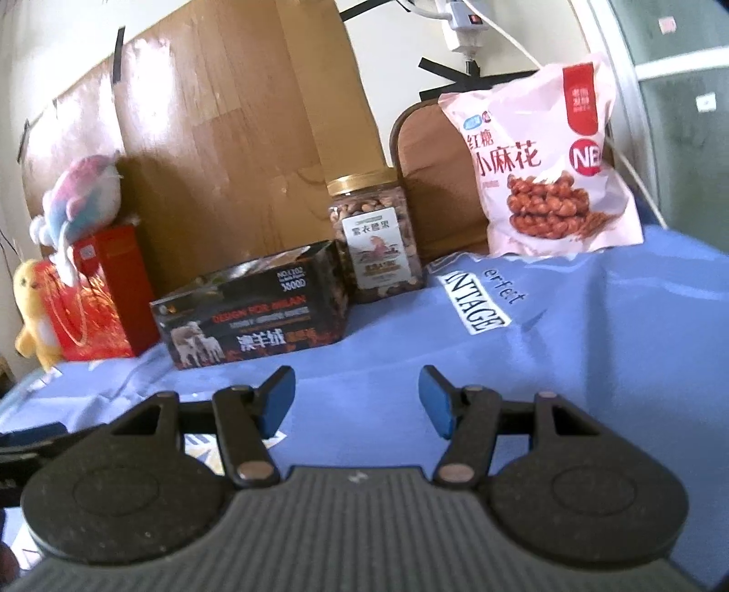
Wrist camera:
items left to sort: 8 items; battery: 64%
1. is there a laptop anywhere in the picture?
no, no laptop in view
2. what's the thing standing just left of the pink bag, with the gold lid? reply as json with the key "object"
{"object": "clear jar of nuts"}
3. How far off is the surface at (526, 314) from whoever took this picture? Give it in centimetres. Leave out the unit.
24.2
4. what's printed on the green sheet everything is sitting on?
the sheet's blue, not green; it has words like "perfect" on it
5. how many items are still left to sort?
8 items
